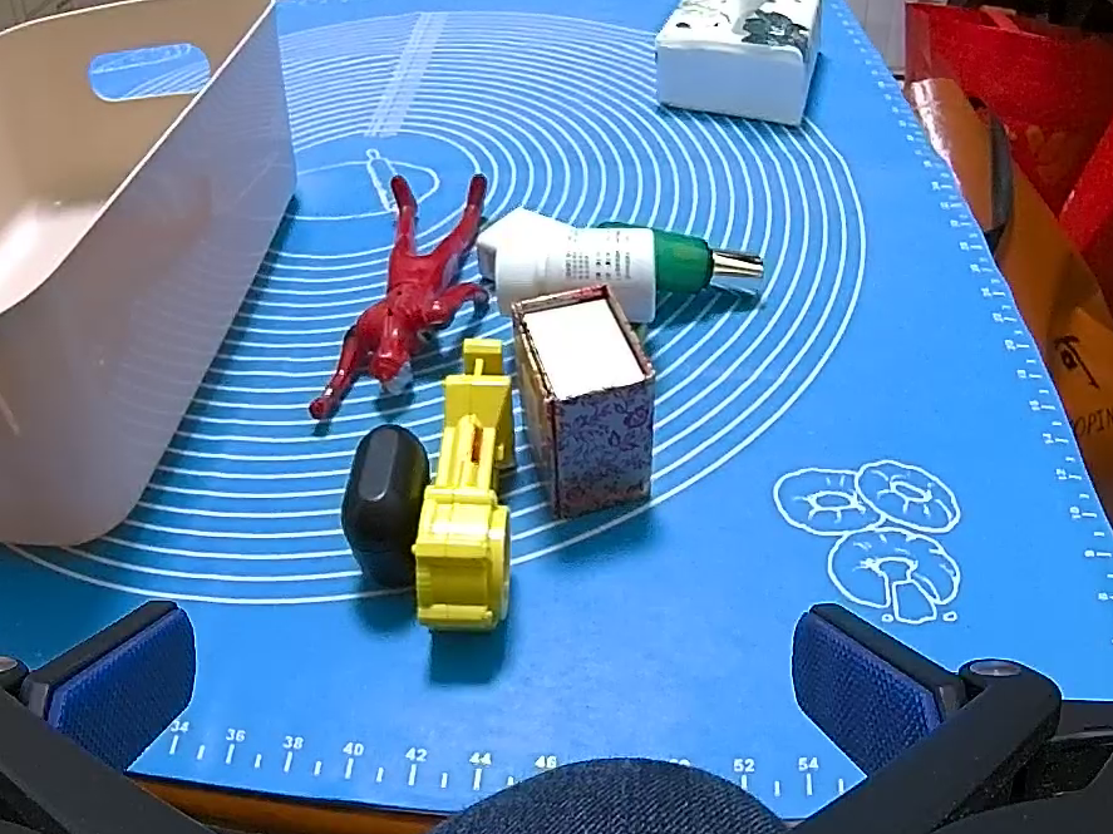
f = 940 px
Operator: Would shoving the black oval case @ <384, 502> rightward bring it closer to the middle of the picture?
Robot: yes
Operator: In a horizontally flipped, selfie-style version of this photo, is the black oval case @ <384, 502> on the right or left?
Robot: right
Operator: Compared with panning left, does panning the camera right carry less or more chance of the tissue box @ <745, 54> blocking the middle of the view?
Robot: more
